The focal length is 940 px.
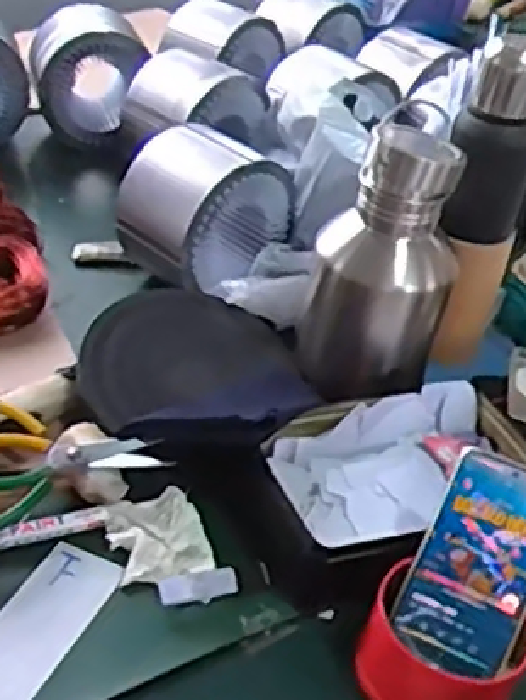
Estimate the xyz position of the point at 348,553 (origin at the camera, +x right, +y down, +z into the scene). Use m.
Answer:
(0.058, 0.139, 0.638)

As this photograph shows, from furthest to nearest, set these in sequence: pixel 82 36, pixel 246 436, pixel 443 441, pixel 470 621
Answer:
1. pixel 82 36
2. pixel 443 441
3. pixel 246 436
4. pixel 470 621

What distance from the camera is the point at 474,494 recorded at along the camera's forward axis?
0.64m

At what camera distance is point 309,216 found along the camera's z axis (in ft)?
3.17

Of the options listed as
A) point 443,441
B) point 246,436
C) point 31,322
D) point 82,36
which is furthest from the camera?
point 82,36

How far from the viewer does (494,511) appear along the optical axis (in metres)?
0.63

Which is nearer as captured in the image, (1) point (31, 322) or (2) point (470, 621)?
(2) point (470, 621)

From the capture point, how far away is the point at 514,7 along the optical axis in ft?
6.39

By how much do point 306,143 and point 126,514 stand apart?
426 millimetres

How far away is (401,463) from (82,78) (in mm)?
706

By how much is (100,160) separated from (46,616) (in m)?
0.77

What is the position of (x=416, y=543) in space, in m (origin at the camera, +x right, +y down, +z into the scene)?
(0.105, 0.133, 0.644)

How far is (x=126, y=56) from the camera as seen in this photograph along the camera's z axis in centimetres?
123.0

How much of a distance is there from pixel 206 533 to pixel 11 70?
0.75m

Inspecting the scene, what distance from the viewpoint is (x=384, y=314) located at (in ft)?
2.66

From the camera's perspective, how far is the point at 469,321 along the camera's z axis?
92.5 cm

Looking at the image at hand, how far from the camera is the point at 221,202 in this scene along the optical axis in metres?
0.91

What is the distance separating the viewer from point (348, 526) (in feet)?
2.30

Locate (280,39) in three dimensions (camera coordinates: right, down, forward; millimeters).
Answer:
(24, -423, 1315)

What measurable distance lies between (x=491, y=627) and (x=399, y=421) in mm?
212

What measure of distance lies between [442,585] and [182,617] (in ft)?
0.59

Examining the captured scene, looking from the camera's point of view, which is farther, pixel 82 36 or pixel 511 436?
pixel 82 36
